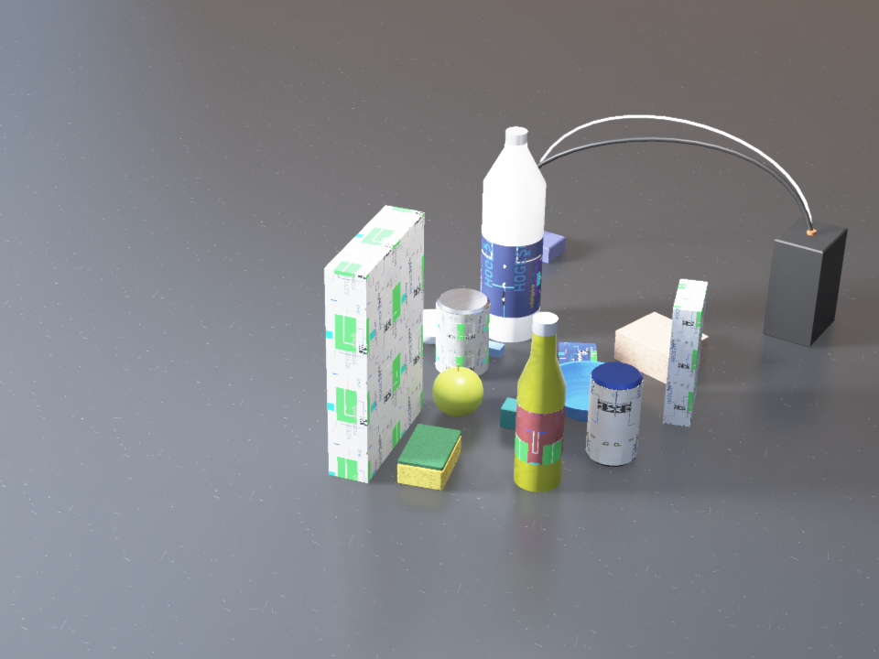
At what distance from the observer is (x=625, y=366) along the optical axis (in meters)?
2.10

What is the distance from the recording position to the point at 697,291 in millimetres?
2172

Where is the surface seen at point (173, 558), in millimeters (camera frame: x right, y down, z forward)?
(-311, 268, 1940)

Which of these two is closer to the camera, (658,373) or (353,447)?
(353,447)

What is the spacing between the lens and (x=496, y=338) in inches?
94.76

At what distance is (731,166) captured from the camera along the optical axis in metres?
2.99

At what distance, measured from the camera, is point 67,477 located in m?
2.08

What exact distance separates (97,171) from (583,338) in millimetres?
1001

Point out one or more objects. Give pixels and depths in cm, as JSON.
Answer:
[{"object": "box", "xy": [649, 345], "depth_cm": 230.8}]

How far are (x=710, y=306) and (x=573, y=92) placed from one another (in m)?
0.91

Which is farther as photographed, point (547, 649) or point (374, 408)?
point (374, 408)

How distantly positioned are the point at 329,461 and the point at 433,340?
34.7 cm

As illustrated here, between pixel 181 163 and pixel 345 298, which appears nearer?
pixel 345 298

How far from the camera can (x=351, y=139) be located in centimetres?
307.0

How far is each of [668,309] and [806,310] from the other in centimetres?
21.7

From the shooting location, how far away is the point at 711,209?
2821 mm

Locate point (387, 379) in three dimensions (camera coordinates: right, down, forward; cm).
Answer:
(-6.5, 6.3, 208.2)

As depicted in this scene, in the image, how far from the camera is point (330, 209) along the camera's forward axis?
2.80 metres
